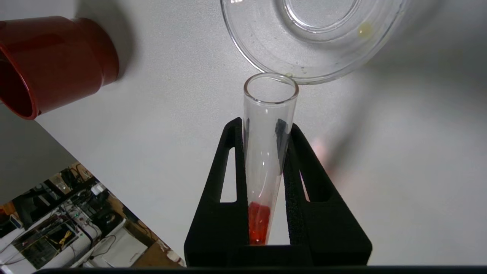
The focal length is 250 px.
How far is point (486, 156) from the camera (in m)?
0.146
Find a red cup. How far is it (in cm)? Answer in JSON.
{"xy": [59, 58], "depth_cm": 21.0}
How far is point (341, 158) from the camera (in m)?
0.193
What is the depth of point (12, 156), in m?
0.588
